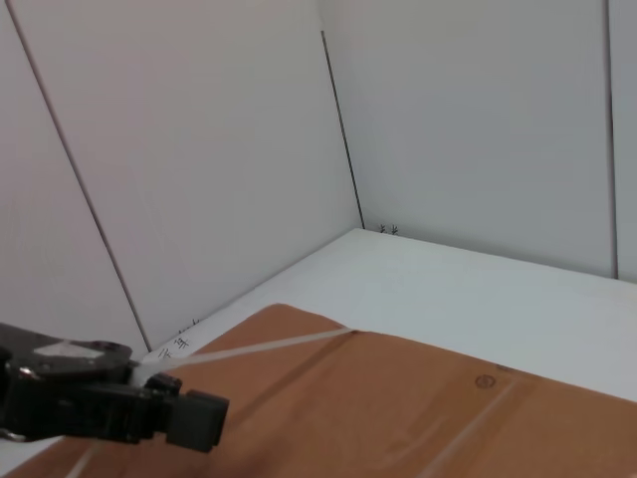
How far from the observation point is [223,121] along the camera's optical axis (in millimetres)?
863

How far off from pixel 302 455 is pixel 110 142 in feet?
1.52

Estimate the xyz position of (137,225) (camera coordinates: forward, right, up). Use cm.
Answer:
(81.7, -25.3, 2.0)

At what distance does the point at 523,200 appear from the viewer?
760 mm

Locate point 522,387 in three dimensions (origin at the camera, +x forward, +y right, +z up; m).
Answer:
(0.566, 0.183, -0.138)

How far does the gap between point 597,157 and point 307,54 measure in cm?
46.2

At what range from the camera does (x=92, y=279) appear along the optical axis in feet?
2.60

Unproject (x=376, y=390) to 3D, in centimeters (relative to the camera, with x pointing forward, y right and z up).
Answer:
(61.8, 5.3, -15.4)

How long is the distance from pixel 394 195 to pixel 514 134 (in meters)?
0.26

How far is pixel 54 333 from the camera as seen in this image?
0.77m

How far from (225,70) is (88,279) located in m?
0.34

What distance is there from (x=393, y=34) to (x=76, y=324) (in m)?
0.57

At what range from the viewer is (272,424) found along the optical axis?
23.98 inches

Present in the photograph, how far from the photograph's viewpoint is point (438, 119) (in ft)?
2.67

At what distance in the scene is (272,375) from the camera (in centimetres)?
69.1

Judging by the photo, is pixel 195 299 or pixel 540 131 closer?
pixel 540 131

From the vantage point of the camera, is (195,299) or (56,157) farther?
(195,299)

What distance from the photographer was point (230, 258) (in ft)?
3.01

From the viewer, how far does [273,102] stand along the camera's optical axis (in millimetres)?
906

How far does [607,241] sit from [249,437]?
0.45m
